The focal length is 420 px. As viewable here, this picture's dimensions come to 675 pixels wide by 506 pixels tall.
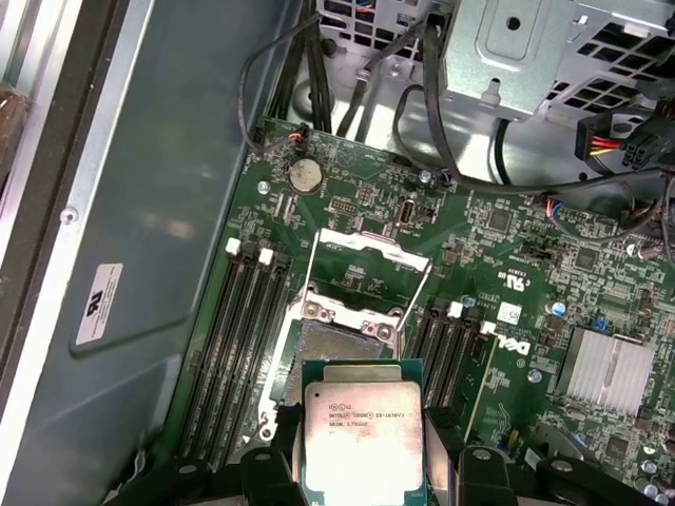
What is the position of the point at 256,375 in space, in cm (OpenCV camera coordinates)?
(-5.0, 7.3, 25.8)

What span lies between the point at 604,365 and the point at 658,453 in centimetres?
6.8

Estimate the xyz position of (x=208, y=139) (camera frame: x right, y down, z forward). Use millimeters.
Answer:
(-63, -58, 201)

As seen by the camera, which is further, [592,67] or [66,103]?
[592,67]

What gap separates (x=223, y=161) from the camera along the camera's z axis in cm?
23.1

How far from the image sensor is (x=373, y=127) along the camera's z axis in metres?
0.275

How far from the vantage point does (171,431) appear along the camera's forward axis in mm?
260

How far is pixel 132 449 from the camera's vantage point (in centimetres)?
23.7

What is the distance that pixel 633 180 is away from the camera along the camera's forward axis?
25.6 cm

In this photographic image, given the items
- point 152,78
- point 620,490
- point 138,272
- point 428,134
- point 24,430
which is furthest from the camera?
point 428,134

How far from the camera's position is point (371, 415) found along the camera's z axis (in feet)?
0.485

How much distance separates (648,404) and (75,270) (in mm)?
310

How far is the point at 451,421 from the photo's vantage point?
0.133 metres

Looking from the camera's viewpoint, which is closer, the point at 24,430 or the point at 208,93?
the point at 24,430

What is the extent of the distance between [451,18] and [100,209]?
0.170 m

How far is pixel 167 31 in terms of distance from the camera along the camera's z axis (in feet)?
0.446

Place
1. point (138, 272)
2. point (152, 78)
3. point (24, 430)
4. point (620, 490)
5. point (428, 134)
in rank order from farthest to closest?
point (428, 134)
point (138, 272)
point (152, 78)
point (24, 430)
point (620, 490)

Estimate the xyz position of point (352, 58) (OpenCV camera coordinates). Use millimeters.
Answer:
(10, -135, 279)

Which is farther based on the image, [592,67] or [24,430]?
[592,67]

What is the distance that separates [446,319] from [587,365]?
0.087 meters

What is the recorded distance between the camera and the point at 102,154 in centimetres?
11.4

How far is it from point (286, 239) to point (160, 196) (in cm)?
9.9

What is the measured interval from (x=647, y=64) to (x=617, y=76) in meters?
0.015
